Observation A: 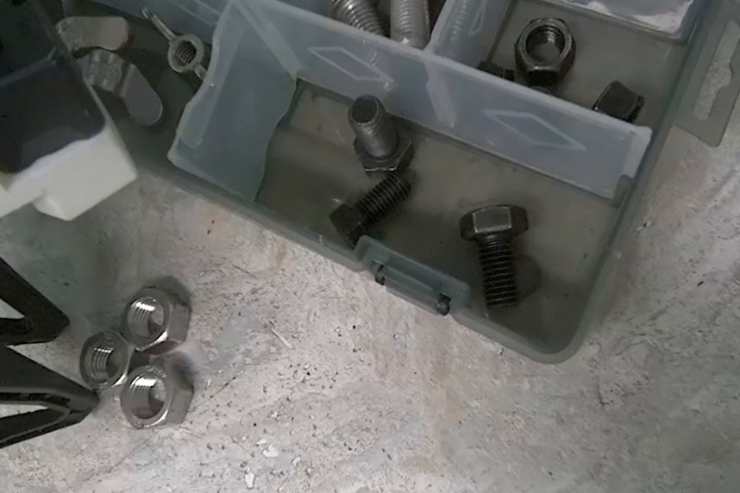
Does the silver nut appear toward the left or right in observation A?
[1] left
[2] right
1

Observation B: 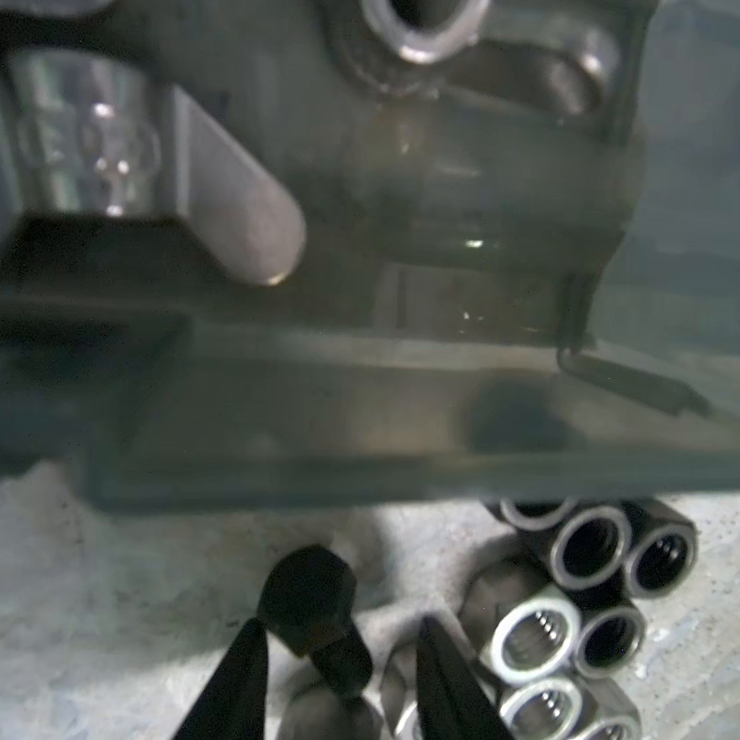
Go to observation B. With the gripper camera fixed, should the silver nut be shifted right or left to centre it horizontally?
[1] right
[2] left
2

